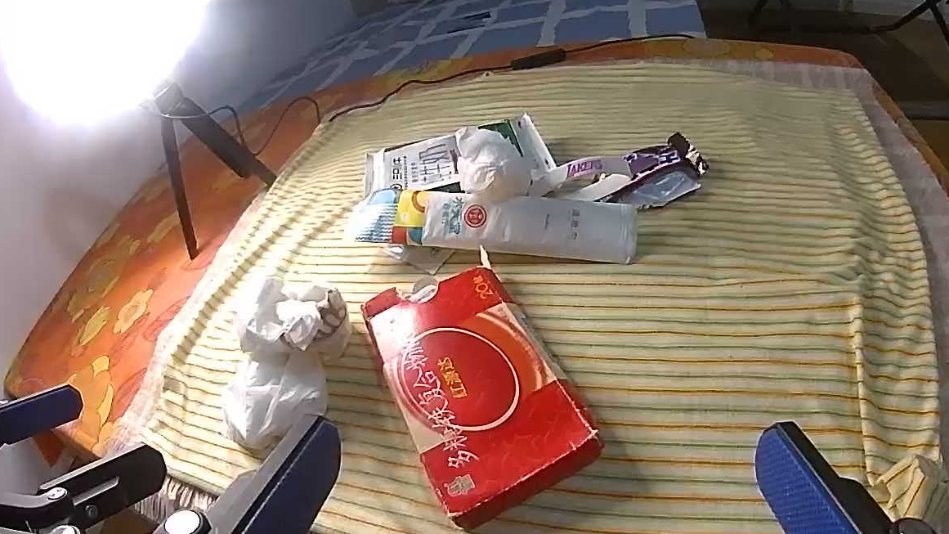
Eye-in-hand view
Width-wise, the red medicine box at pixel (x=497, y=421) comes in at 7.8 centimeters.
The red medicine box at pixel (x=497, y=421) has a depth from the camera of 22.8 centimeters.
